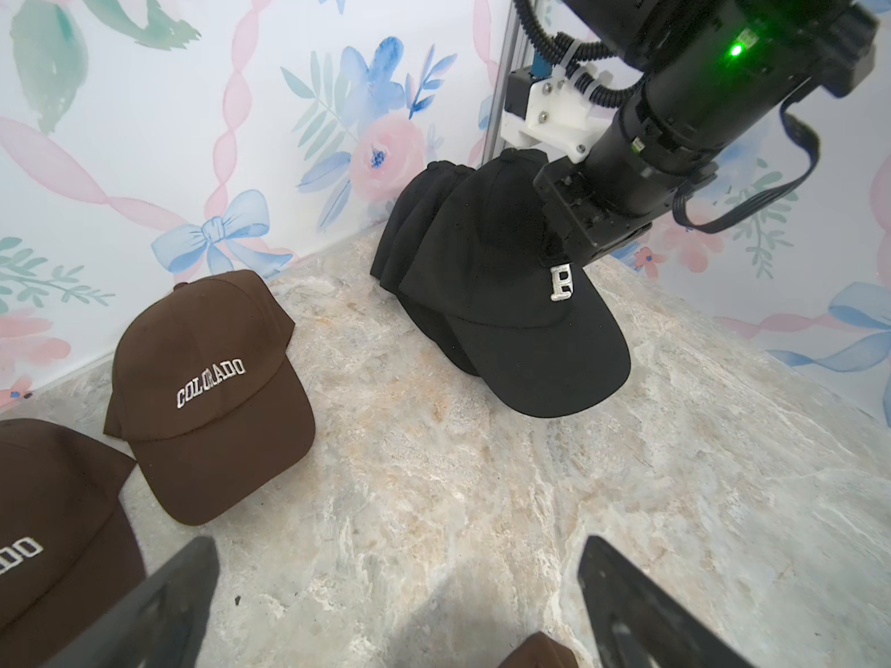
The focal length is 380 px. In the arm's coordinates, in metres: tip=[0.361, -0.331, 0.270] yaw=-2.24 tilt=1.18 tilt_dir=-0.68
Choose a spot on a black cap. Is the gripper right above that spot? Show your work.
Black cap: pixel (492, 272)
Spot straight below the gripper: (394, 641)
Offset right in the image ≈ 0.095 m
Offset up in the image ≈ 0.267 m
Image right, in the arm's axes = (cos(yaw), sin(yaw)) = (cos(-2.24), sin(-2.24)) = (-0.620, -0.784)
Image up, in the arm's axes = (-sin(yaw), cos(yaw)) = (0.784, -0.620)
Move = offset right · image right + offset up · image up = 0.095 · (-0.620, -0.784) + 0.267 · (0.784, -0.620) = (0.150, -0.240) m
New position = tip + move = (0.361, -0.331) + (0.150, -0.240) = (0.511, -0.571) m
Length of the move = √(0.150² + (-0.240)²) = 0.283 m
Lined up (within 0.02 m)? 0.283 ≥ 0.02, so no
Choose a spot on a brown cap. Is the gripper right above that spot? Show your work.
Brown cap: pixel (210, 410)
Spot straight below the gripper: (394, 641)
Offset right in the image ≈ -0.172 m
Offset up in the image ≈ 0.156 m
Image right, in the arm's axes = (cos(yaw), sin(yaw)) = (cos(-2.24), sin(-2.24)) = (-0.620, -0.784)
Image up, in the arm's axes = (-sin(yaw), cos(yaw)) = (0.784, -0.620)
Move = offset right · image right + offset up · image up = -0.172 · (-0.620, -0.784) + 0.156 · (0.784, -0.620) = (0.229, 0.038) m
New position = tip + move = (0.361, -0.331) + (0.229, 0.038) = (0.590, -0.293) m
Length of the move = √(0.229² + 0.038²) = 0.232 m
Lined up (within 0.02 m)? 0.232 ≥ 0.02, so no
